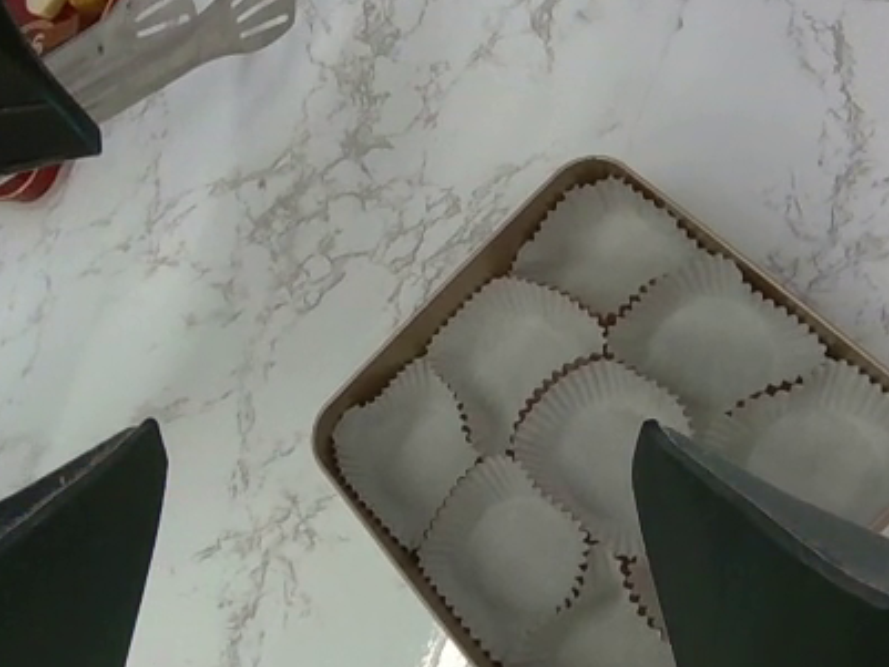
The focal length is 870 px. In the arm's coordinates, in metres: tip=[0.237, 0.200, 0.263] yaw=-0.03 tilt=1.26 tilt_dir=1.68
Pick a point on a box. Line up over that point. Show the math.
Box: pixel (457, 298)
Where the gripper would land: (620, 566)
Error right in the image ≈ -0.061 m
Error up in the image ≈ 0.119 m
Image right, in the arm's axes = (cos(yaw), sin(yaw)) = (cos(-0.03), sin(-0.03)) = (1.000, -0.030)
Image up, in the arm's axes = (-sin(yaw), cos(yaw)) = (0.030, 1.000)
Move = error right × image right + error up × image up = -0.061 × (1.000, -0.030) + 0.119 × (0.030, 1.000) = (-0.057, 0.121) m
Goal = tip + move = (0.237, 0.200) + (-0.057, 0.121) = (0.180, 0.321) m
Distance to move = √((-0.057)² + 0.121²) = 0.134 m
Lined up already (within 0.02 m)? 0.134 ≥ 0.02, so no
